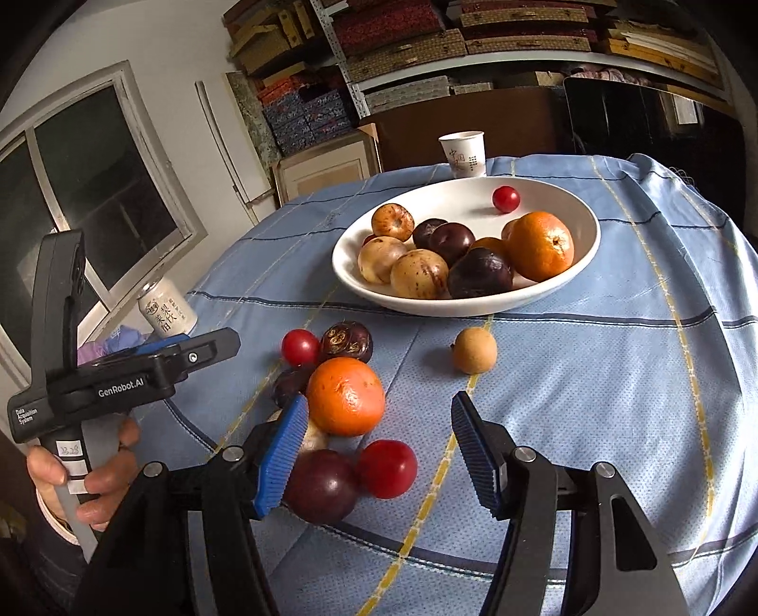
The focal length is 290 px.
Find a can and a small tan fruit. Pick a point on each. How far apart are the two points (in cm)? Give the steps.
Can: pixel (164, 306), depth ≈ 30.6 cm
Small tan fruit: pixel (474, 347), depth ≈ 16.1 cm
Offset in the image plane ≈ 34.0 cm
Depth offset = 30.6 - 16.1 = 14.5 cm
Straight-line distance = sqrt(offset in the image plane^2 + depth offset^2) = sqrt(34.0^2 + 14.5^2) = 37.0 cm
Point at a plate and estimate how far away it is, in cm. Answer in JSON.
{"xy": [464, 200], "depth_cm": 33.6}
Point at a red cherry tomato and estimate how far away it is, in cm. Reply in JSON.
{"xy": [388, 465], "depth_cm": 12.2}
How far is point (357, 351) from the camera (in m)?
0.195
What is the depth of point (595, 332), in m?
0.159
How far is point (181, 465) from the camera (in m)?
0.181
